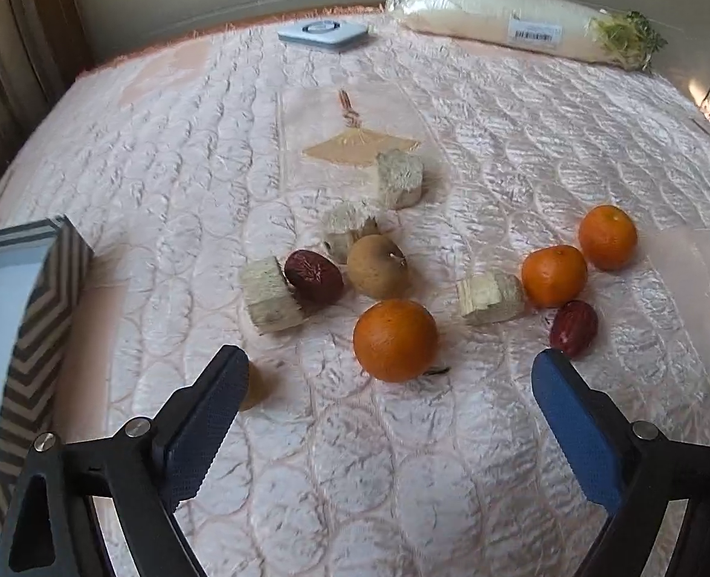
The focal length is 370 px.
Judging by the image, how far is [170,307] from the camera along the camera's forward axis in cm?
17.2

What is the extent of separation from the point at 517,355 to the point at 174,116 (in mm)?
319

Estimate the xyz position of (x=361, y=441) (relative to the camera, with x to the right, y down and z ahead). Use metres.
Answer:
(0.002, 0.059, 0.135)

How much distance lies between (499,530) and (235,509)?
9.9cm

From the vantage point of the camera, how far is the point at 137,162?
0.798 feet

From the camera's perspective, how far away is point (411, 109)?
10.02 inches

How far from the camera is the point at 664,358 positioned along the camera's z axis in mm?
134

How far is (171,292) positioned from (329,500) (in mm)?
125

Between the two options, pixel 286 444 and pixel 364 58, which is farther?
pixel 364 58

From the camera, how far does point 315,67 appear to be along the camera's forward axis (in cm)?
30.4

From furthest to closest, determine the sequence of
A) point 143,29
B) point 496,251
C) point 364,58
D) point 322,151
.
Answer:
point 143,29 > point 364,58 > point 322,151 > point 496,251

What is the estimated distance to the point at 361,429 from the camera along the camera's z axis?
137 mm

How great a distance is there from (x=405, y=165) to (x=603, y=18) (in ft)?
1.086

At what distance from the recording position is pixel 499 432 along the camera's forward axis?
0.427 feet

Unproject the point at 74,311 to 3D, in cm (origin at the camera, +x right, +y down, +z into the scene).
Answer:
(-16.3, 1.7, 17.0)

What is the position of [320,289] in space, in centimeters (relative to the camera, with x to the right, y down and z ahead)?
(-1.5, 0.0, 16.1)

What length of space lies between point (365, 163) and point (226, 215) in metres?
0.090

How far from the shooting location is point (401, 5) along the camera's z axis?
31.5 cm

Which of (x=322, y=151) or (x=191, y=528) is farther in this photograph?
(x=322, y=151)

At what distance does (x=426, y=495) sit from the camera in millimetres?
121

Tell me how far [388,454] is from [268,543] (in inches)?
2.33

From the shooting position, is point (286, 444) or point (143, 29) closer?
point (286, 444)

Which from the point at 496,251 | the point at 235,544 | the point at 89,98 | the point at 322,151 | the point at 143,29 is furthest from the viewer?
the point at 143,29
